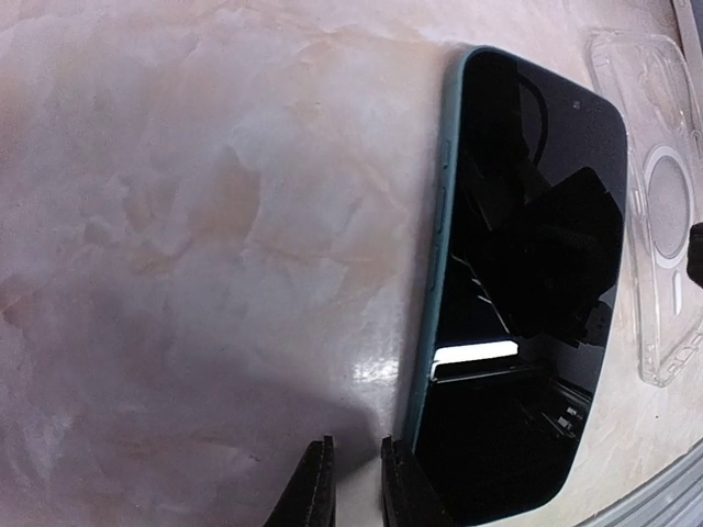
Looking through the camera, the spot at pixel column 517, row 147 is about 9.6 cm away.
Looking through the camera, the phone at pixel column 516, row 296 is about 10.0 cm away.
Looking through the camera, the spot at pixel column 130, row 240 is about 7.8 cm away.
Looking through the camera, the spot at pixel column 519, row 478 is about 11.0 cm away.
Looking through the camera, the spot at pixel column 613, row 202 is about 10.7 cm away.
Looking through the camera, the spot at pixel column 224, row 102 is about 8.2 cm away.
